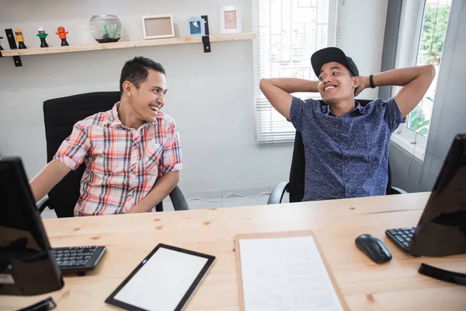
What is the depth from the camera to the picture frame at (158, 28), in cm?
217.0
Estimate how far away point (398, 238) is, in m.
0.86
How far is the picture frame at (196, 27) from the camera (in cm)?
216.8
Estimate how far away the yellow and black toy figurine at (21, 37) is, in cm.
211.5
